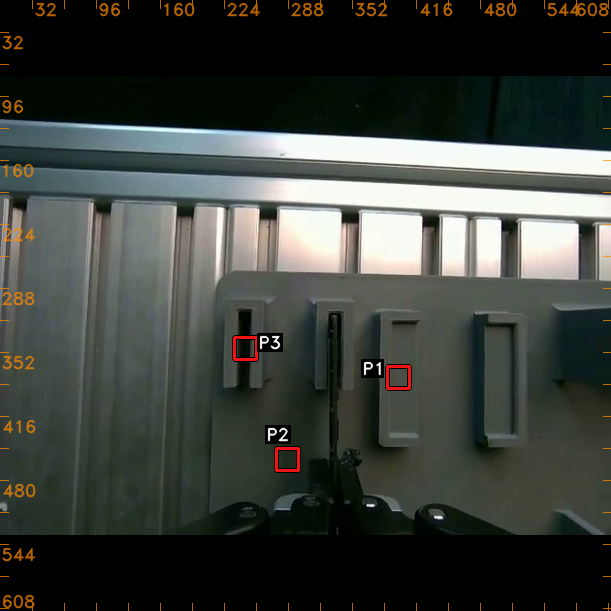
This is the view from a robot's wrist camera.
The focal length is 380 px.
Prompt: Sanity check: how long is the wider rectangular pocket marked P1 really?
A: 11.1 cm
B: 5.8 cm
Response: B

